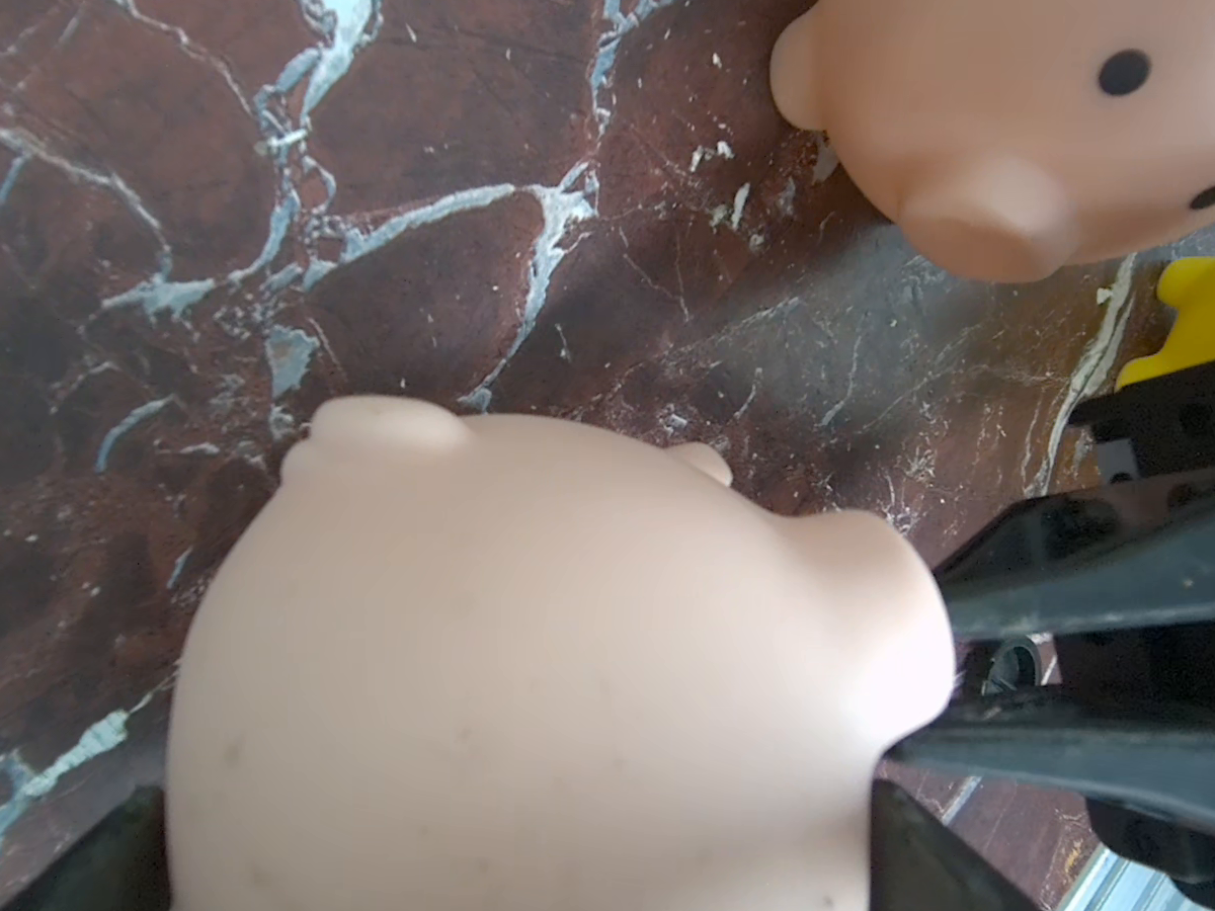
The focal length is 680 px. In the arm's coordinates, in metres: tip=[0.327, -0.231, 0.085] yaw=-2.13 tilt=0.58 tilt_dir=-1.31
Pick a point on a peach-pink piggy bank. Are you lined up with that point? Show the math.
Peach-pink piggy bank: pixel (1125, 16)
Spot straight below the gripper: (512, 811)
Offset right in the image ≈ 0.108 m
Offset up in the image ≈ 0.115 m
Image right, in the arm's axes = (cos(yaw), sin(yaw)) = (cos(-2.13), sin(-2.13)) = (-0.531, -0.848)
Image up, in the arm's axes = (-sin(yaw), cos(yaw)) = (0.848, -0.531)
Move = offset right × image right + offset up × image up = 0.108 × (-0.531, -0.848) + 0.115 × (0.848, -0.531) = (0.040, -0.153) m
Target = tip + move = (0.327, -0.231) + (0.040, -0.153) = (0.367, -0.384) m
Distance to move = √(0.040² + (-0.153)²) = 0.158 m
Lined up (within 0.02 m)? 0.158 ≥ 0.02, so no
